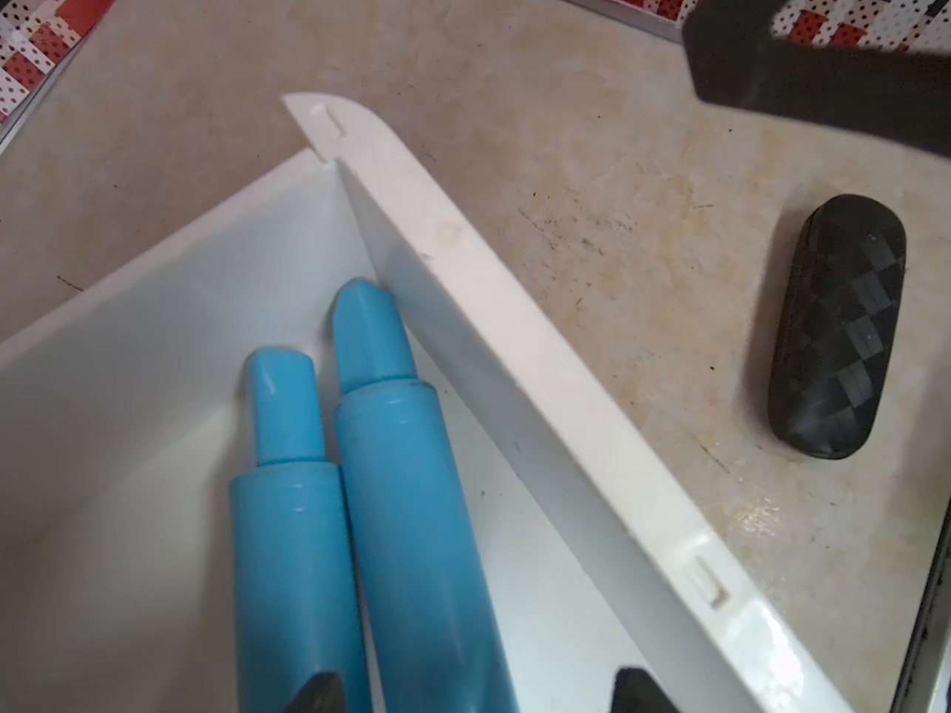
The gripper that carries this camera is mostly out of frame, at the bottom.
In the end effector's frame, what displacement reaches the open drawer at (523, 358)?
Move the gripper 1.0 cm right, 5.0 cm up and 3.7 cm forward.
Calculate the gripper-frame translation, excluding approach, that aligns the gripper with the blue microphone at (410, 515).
Roughly 1.6 cm left and 0.8 cm up.
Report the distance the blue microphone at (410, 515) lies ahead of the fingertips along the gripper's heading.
Still 4.1 cm.
